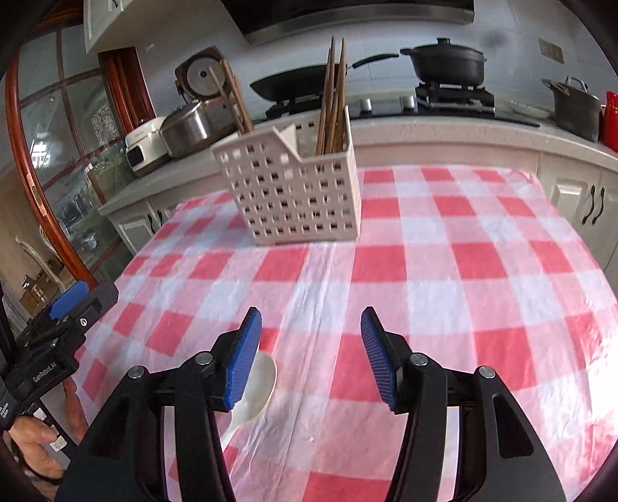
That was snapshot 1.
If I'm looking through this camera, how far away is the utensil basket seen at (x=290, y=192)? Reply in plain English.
The depth is 0.255 m.

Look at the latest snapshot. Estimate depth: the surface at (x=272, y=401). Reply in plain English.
0.158 m.

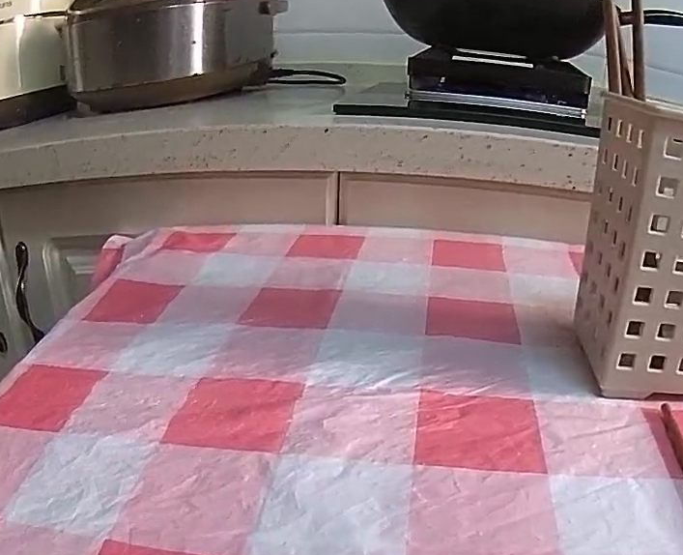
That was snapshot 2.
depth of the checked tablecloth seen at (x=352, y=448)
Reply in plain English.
Roughly 0.247 m from the viewpoint.

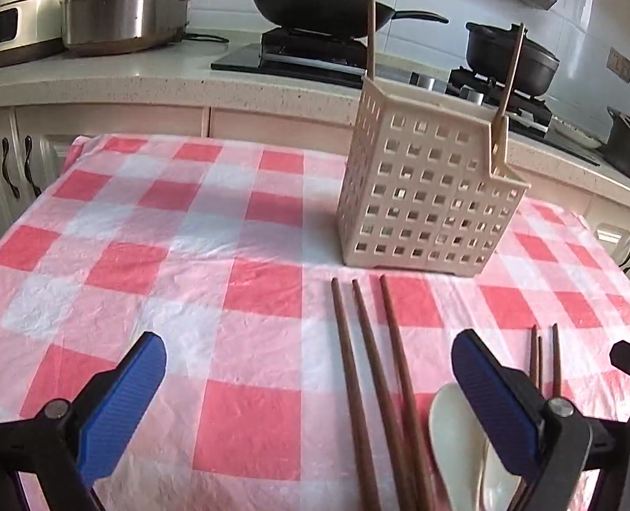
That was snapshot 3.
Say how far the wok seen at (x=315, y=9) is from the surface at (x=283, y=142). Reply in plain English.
Around 0.285 m, point to point.

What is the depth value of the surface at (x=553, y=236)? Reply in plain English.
Roughly 0.438 m.

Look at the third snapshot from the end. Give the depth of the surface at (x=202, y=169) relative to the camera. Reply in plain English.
Somewhere near 0.523 m.

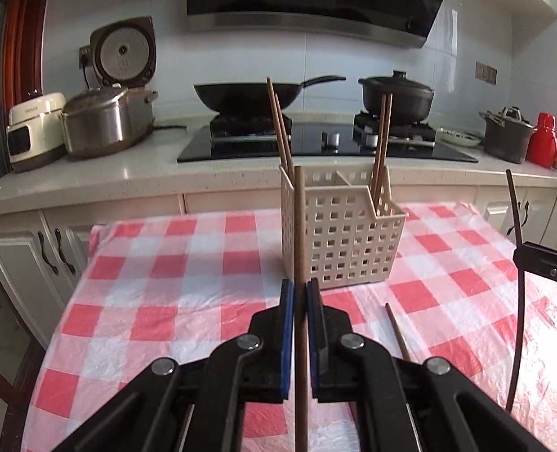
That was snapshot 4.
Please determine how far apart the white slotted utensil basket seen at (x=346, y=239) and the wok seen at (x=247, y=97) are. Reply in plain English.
0.478 m

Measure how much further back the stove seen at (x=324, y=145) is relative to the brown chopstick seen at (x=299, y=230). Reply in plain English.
Just about 0.535 m.

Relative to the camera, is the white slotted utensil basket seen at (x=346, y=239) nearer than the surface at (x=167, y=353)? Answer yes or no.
no

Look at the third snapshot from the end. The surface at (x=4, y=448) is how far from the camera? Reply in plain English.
Looks like 0.249 m.

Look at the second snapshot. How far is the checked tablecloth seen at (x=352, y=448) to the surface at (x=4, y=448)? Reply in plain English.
About 0.172 m apart.

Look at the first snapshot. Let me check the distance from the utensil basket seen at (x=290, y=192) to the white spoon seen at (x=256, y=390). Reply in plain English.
Around 0.198 m, point to point.

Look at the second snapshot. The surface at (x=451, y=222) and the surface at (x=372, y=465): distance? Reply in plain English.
0.317 m or so.

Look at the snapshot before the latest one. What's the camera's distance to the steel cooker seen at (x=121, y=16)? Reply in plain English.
Maybe 0.488 m.

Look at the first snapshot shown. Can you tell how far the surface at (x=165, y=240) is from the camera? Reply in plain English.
0.439 m.

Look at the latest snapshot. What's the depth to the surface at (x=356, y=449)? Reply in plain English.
0.175 m.

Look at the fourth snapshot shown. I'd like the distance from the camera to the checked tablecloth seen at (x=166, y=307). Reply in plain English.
Roughly 0.328 m.

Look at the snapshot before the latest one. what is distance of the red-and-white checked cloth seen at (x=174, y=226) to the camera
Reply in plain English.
It's roughly 0.302 m from the lens.

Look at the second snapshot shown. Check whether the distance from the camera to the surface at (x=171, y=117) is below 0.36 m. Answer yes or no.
no

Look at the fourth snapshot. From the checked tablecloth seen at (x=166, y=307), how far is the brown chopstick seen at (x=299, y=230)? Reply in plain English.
About 0.275 m, straight-line.

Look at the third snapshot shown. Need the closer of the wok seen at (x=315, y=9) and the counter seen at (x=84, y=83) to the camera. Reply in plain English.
The nearer one is the counter.

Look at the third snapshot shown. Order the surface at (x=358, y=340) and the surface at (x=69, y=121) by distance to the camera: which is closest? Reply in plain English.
It looks like the surface at (x=358, y=340) is nearer.

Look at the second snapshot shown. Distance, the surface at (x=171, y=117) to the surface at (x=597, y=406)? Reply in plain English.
About 0.523 m.

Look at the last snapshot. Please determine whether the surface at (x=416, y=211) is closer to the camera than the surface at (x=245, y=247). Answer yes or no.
no

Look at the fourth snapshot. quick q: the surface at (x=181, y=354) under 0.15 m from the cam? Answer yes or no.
no

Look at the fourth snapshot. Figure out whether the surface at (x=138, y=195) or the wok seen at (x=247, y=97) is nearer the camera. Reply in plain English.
Should be the surface at (x=138, y=195).

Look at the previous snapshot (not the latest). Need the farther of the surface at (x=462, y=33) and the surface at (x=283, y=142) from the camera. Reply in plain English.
The surface at (x=462, y=33), by depth.

